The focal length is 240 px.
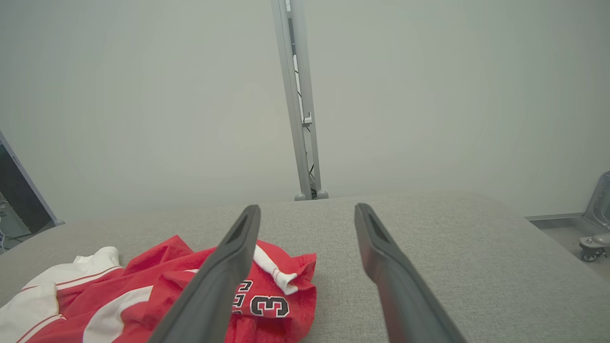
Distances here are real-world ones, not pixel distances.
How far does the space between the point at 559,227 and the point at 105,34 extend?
62.16 inches

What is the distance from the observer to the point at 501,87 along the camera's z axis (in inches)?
24.62

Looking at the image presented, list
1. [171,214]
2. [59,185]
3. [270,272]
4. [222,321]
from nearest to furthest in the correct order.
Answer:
[222,321] → [270,272] → [171,214] → [59,185]

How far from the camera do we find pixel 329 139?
0.733 metres

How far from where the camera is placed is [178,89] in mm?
672

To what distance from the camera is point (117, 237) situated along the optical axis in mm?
456

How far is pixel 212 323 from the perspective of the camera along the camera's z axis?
0.205ft

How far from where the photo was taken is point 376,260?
0.265 feet

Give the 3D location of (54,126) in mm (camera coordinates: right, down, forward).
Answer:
(-800, -209, 716)

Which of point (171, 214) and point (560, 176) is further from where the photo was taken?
point (560, 176)

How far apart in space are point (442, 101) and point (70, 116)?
1.120 m

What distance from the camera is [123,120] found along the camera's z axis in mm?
712

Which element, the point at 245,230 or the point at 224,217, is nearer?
the point at 245,230

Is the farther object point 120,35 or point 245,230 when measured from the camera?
point 120,35

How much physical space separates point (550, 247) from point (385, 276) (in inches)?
15.62

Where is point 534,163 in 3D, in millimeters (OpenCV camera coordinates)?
(718, -88, 710)

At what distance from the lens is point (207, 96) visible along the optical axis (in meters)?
0.679

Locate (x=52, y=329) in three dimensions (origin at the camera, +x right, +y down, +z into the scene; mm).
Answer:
(-267, 147, 232)

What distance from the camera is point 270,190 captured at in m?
0.811

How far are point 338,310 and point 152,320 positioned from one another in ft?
0.582

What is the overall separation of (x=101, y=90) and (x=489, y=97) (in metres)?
1.115

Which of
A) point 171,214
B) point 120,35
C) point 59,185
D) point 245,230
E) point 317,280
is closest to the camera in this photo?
point 245,230

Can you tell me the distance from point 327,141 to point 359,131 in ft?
0.331
